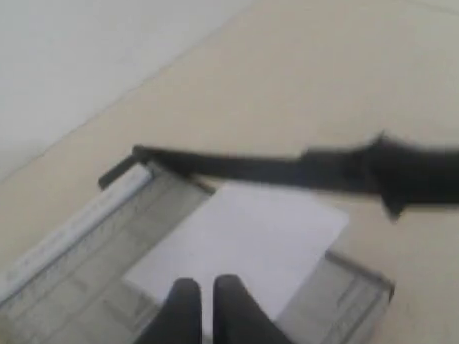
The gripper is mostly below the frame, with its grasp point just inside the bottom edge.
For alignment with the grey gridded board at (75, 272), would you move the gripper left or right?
Left.
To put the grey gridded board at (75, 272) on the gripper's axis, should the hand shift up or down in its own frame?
Down.
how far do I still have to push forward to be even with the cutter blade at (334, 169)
Around 153 mm.
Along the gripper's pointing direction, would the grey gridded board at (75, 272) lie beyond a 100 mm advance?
Yes.
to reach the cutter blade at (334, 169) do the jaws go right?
Yes.
